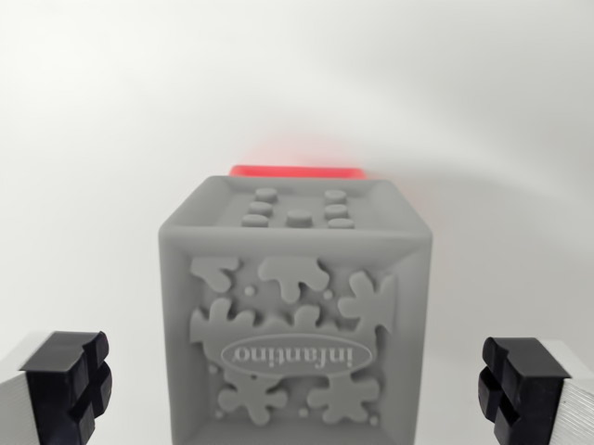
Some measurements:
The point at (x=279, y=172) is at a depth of 0.191 metres.
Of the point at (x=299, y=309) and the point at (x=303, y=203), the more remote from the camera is the point at (x=303, y=203).
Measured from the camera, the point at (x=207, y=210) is 0.111 metres away.
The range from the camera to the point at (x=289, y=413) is 0.108 metres.
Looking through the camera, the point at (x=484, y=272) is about 0.210 metres away.
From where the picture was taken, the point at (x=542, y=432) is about 0.092 metres away.
